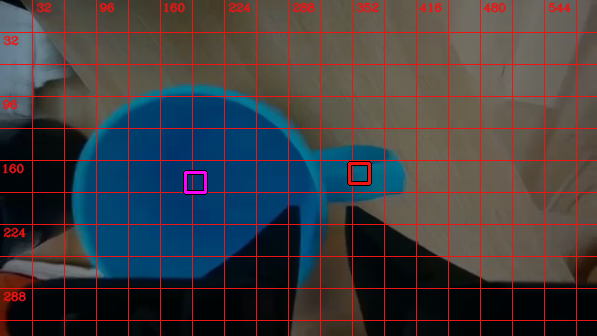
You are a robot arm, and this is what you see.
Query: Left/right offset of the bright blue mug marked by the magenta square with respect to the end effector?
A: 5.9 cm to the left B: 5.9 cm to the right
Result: A
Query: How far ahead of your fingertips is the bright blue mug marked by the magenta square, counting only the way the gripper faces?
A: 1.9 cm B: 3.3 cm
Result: B
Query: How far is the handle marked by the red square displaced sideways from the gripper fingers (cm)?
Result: 1.1 cm to the right.
